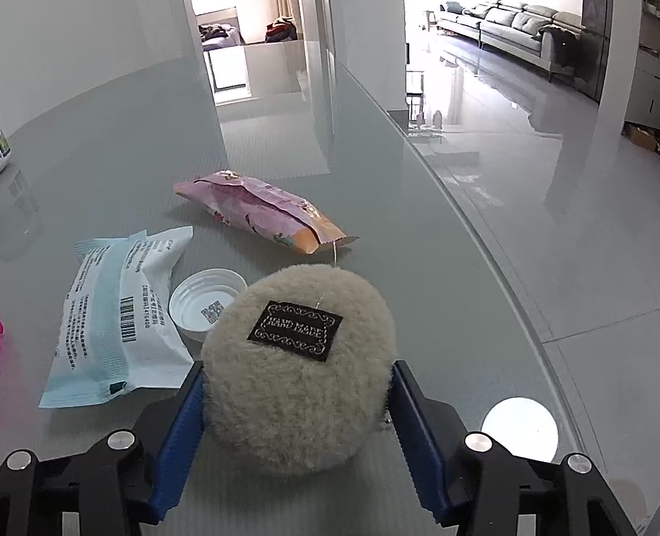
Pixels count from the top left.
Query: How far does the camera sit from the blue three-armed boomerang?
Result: I can't tell, because I don't see any blue three-armed boomerang.
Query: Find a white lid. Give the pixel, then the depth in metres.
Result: (203,307), 0.172m
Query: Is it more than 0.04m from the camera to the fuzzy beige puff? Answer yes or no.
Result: Yes.
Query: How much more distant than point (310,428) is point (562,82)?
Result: About 3.171m.
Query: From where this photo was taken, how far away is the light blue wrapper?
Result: About 0.131m.
